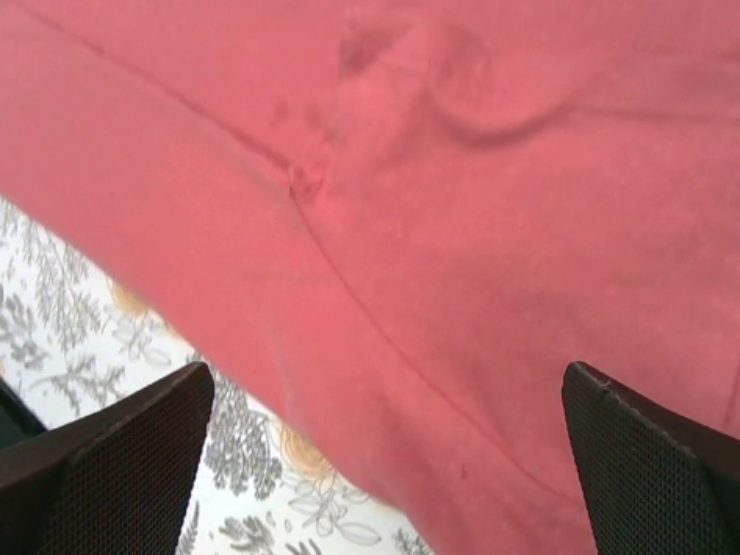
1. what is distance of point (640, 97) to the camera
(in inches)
9.2
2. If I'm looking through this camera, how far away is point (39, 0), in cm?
43.2
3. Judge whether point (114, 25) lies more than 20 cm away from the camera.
Yes
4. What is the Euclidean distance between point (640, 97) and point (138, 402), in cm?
21.0
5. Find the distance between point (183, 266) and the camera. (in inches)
13.4
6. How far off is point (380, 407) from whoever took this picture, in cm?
27.2
